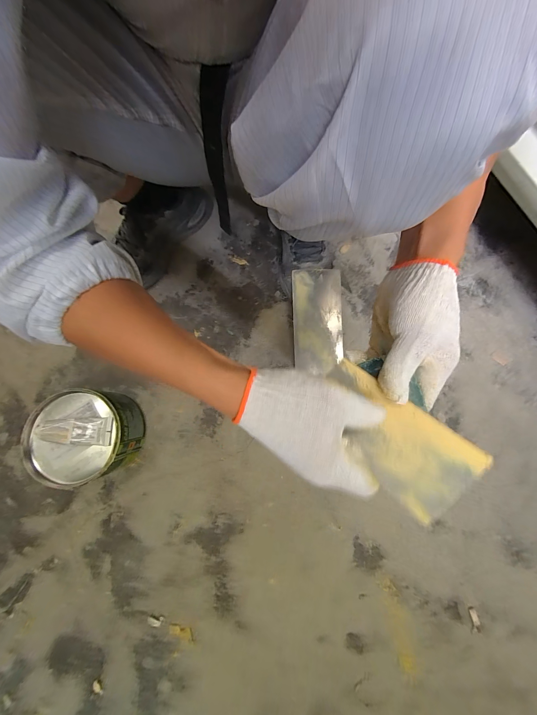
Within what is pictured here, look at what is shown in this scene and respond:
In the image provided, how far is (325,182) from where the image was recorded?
161 millimetres

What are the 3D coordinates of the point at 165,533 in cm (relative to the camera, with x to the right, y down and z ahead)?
(-18.8, 32.2, 47.7)

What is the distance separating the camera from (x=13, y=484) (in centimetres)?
48.9

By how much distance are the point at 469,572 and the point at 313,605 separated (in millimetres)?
293

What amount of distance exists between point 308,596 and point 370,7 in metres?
0.658

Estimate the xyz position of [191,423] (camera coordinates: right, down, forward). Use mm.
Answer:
(-151, 130, 511)

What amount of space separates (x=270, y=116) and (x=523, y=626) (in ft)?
2.686

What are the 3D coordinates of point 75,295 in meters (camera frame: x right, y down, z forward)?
(-0.148, -0.047, 0.200)

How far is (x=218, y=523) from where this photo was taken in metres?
0.484

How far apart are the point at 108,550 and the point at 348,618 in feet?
1.452

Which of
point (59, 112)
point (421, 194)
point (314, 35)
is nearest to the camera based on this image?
point (314, 35)

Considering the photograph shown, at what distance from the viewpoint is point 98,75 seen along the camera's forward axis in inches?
9.82

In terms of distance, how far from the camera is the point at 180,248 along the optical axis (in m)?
0.570

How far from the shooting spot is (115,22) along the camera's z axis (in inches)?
10.07

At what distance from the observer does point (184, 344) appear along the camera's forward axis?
21.7cm

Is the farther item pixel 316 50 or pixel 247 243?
pixel 247 243

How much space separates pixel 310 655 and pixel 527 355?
2.314 ft

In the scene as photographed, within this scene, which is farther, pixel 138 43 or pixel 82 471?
pixel 82 471

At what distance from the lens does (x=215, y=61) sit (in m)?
0.292

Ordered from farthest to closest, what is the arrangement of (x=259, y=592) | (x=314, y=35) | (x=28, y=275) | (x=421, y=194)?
(x=259, y=592) → (x=28, y=275) → (x=421, y=194) → (x=314, y=35)

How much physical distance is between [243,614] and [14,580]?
1.337ft

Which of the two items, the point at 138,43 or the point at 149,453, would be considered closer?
the point at 138,43

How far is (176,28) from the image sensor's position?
24.8cm
